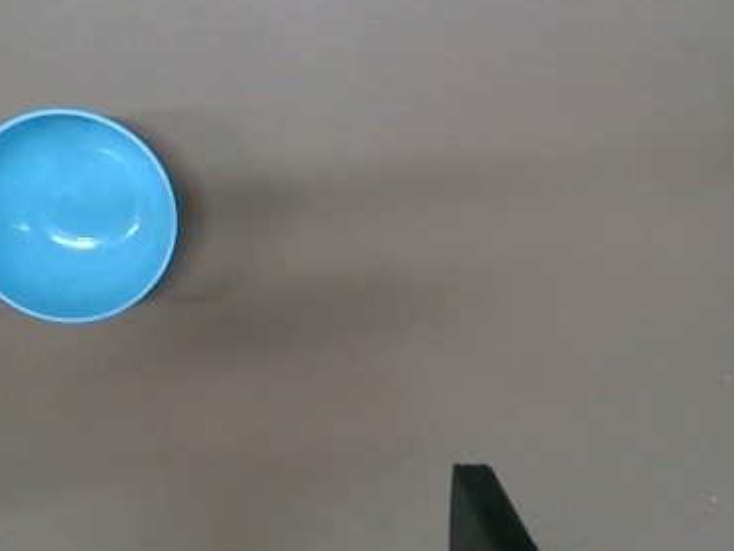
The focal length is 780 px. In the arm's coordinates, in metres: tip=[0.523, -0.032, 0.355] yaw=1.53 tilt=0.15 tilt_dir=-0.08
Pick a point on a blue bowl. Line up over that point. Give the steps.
Blue bowl: pixel (66, 200)
Going straight down, the gripper lands at: (262, 152)
Gap right in the picture: about -0.127 m
Gap up in the picture: about -0.025 m
Picture right, in the arm's axes = (cos(yaw), sin(yaw)) = (cos(1.53), sin(1.53)) = (0.041, 0.999)
Picture up, in the arm's axes = (-sin(yaw), cos(yaw)) = (-0.999, 0.041)
Move = gap right * picture right + gap up * picture up = -0.127 * (0.041, 0.999) + (-0.025) * (-0.999, 0.041) = (0.020, -0.128) m
New position = tip + move = (0.523, -0.032) + (0.020, -0.128) = (0.543, -0.160) m
Length of the move = sqrt(0.020^2 + (-0.128)^2) = 0.130 m
Lined up to begin with (within 0.02 m)? 0.130 >= 0.02, so no
